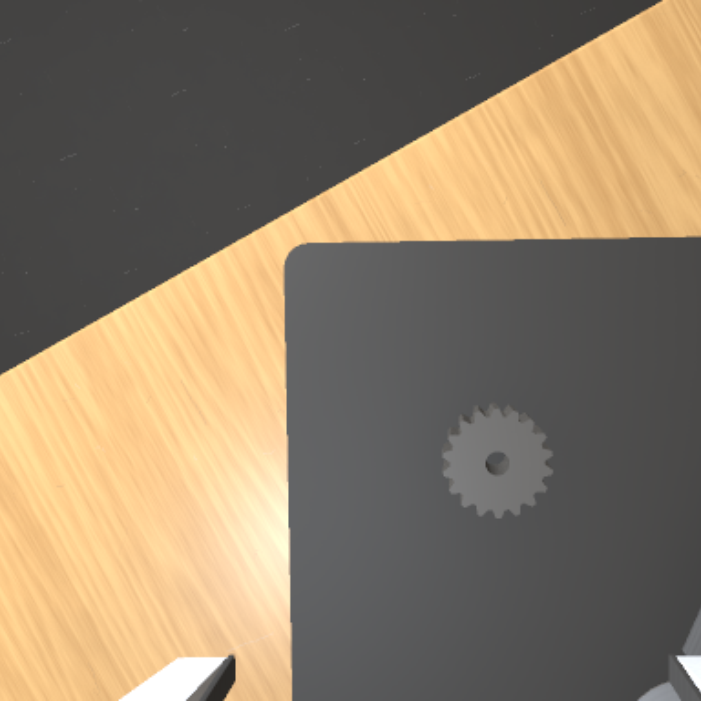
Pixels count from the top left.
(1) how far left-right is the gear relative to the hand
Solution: Roughly 2.5 cm to the right.
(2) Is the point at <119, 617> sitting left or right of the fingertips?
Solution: Hmm, left.
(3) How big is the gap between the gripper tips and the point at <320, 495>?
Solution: Estimated at 23.1 cm.
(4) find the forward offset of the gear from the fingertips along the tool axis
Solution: 19.6 cm in the pointing direction.
